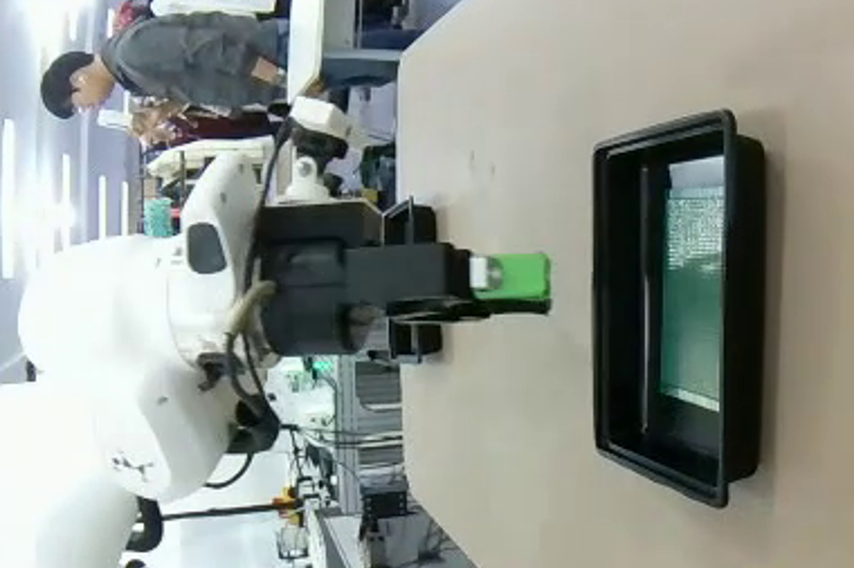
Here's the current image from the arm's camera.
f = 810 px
How long does the black tray measure from end to end?
Answer: 7.6 inches
What's the camera's distance to the black tray?
Answer: 17.6 inches
